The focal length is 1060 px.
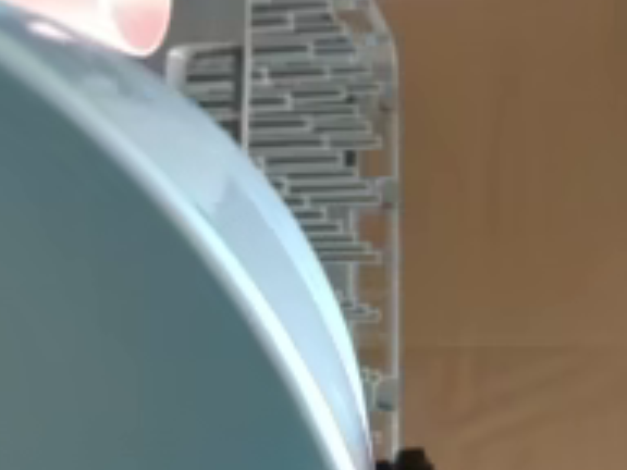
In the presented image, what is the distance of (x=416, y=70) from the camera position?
119.4cm

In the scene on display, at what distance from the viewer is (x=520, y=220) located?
1.137m

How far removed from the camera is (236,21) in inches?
22.31

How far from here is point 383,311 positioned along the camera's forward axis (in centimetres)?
100.7

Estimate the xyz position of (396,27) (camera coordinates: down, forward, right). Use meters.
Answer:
(-0.239, 1.205, 0.097)

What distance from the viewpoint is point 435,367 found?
113.5 centimetres

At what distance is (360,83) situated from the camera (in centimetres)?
94.6

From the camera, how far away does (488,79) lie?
1171 mm

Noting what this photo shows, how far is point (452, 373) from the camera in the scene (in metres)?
1.130

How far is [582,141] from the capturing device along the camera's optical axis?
113.4cm

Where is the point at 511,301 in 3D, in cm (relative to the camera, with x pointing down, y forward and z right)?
(7.0, 112.7, 21.1)
